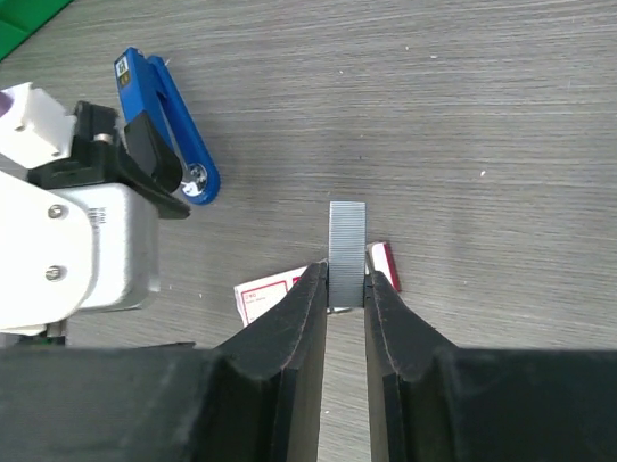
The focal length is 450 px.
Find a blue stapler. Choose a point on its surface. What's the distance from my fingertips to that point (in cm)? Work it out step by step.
Where the fingertips would meet: at (345, 280), depth ≈ 14.9 cm
Blue stapler: at (150, 98), depth ≈ 36.4 cm
Forward = object depth - fingertip depth = 36.4 - 14.9 = 21.5 cm
Right of the fingertips ≈ -16.4 cm
Down from the fingertips ≈ -12.3 cm
Total distance = sqrt(forward^2 + right^2 + down^2) = sqrt(21.5^2 + (-16.4)^2 + (-12.3)^2) = 29.7 cm
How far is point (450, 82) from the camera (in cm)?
30.8
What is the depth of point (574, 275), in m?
0.271
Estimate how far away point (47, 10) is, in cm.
46.1
